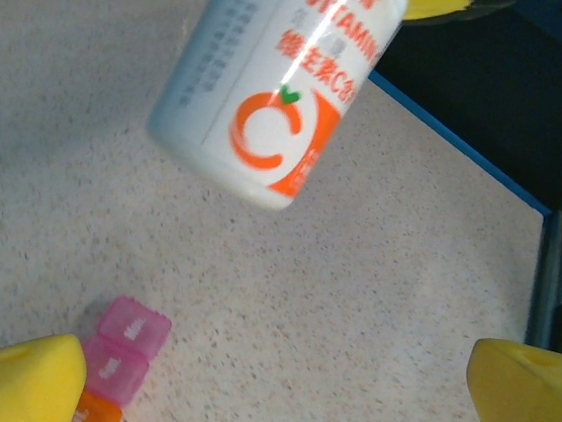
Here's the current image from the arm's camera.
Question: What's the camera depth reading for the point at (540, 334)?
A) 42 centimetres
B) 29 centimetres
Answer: A

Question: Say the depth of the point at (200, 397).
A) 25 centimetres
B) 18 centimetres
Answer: A

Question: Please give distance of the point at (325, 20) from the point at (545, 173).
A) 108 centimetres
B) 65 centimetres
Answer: B

